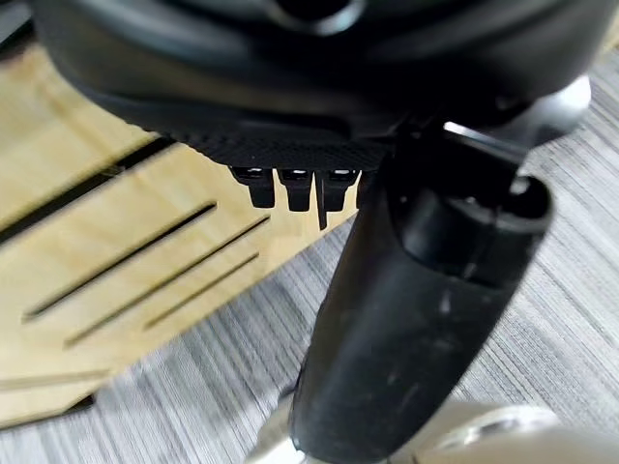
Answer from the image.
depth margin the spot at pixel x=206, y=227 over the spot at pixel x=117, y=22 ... 245 mm
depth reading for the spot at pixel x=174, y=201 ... 227 mm
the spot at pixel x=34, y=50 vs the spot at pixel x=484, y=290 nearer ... the spot at pixel x=484, y=290
